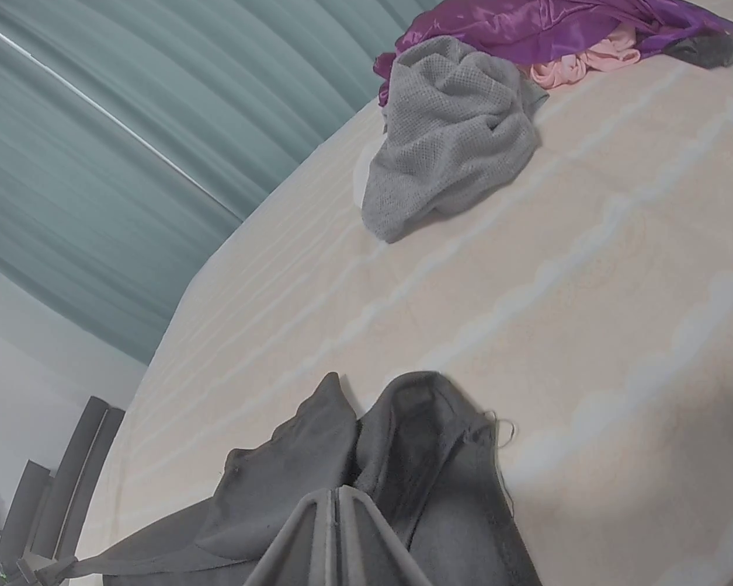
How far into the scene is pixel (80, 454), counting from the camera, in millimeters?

around 1276 millimeters

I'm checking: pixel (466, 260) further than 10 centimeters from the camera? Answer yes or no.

yes

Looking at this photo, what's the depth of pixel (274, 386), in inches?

around 10.8 inches

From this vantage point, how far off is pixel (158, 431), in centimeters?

around 42.9 centimeters

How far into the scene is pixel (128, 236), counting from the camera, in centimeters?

around 149.3 centimeters

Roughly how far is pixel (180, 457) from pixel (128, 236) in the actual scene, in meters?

around 1.765 meters

